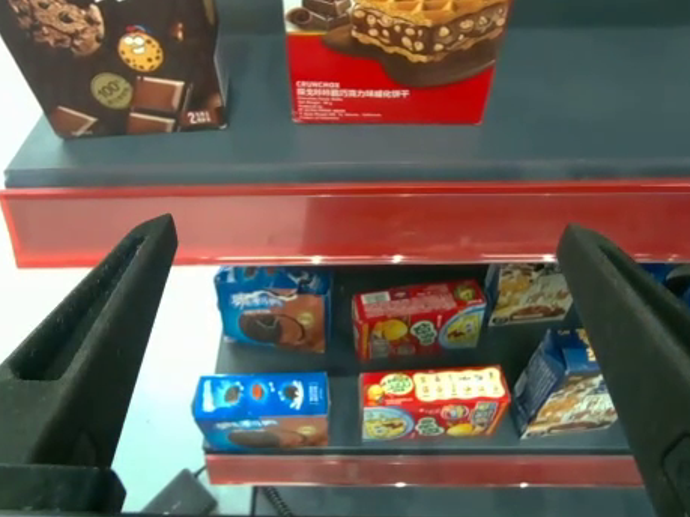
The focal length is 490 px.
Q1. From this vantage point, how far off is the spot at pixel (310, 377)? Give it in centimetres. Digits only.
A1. 50.7

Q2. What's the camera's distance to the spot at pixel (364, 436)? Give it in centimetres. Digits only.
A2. 53.3

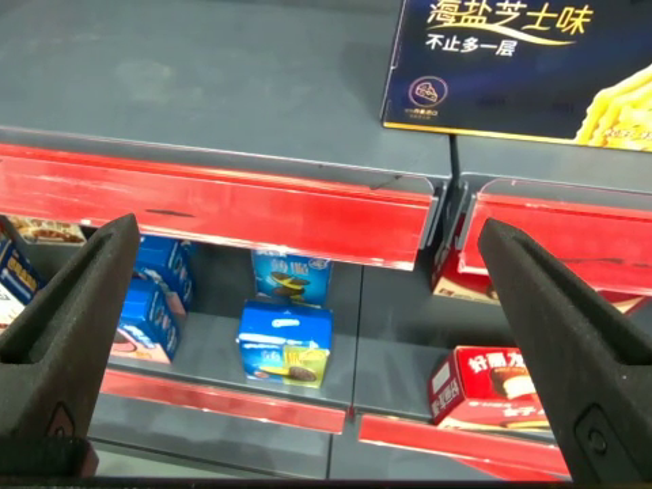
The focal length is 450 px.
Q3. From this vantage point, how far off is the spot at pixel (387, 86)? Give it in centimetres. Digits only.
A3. 20.8

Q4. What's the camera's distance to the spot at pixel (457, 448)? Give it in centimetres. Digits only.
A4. 55.8

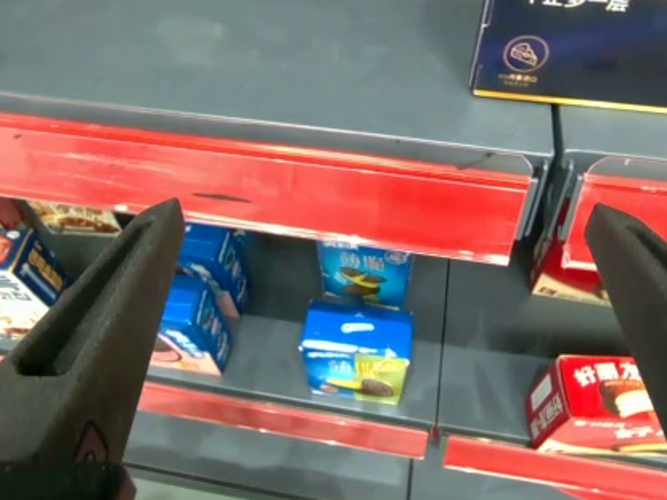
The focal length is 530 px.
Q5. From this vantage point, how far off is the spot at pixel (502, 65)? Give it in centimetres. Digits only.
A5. 20.4

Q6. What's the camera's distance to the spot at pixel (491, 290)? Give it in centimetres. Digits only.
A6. 62.3

